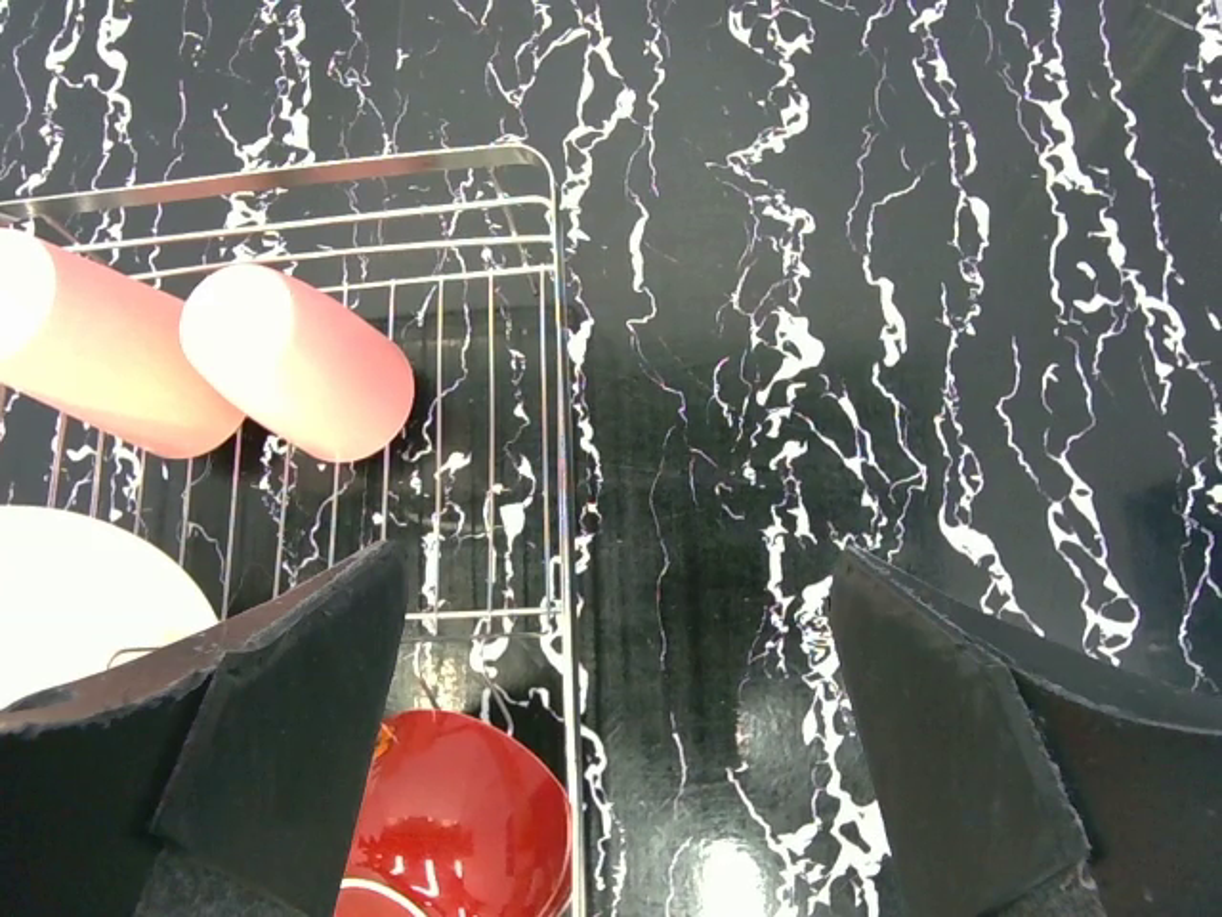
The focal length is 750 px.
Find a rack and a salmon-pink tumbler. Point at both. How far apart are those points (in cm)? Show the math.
Rack: at (468, 488), depth: about 42.8 cm
Salmon-pink tumbler: at (302, 363), depth: about 32.8 cm
Difference across the image: about 7.9 cm
Depth difference = 42.8 - 32.8 = 10.0 cm
Distance = sqrt(difference across the image^2 + depth difference^2) = sqrt(7.9^2 + 10.0^2) = 12.7 cm
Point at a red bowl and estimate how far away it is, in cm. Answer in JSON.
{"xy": [464, 812], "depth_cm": 29.2}
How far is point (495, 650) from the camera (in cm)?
40.6
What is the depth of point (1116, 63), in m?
0.44
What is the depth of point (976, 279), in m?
0.42
